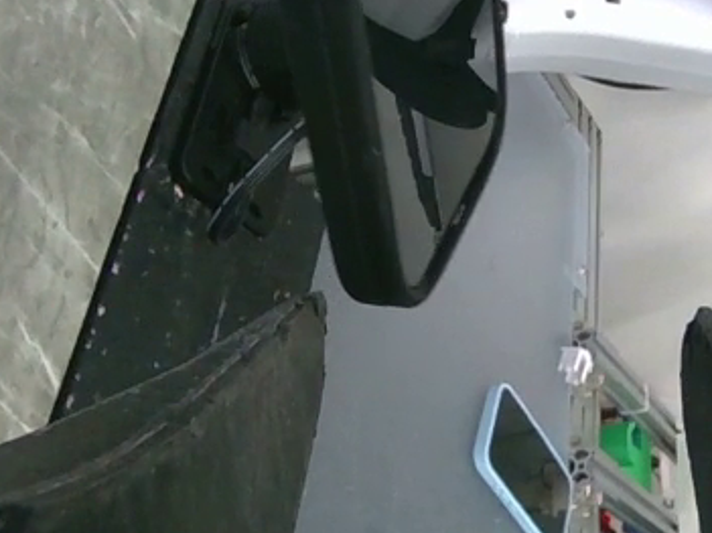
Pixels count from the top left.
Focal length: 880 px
In this picture, how far from the camera is the phone near (524, 471) in inches? 27.2 in or so.
Say the depth of the spot at pixel (516, 369). Measure in inches. Roughly 28.6 in from the viewpoint.
Which has more distance from the camera: the spot at pixel (508, 187) or the spot at pixel (668, 82)? the spot at pixel (508, 187)
What is the distance between the camera and the spot at pixel (262, 108) in inches? I'd say 19.4 in.
What distance separates the spot at pixel (662, 454) from the camera in inches? Looks like 38.8 in.
Assess if the spot at pixel (161, 477) is at a larger distance from the camera than the spot at pixel (47, 29). (yes/no) No
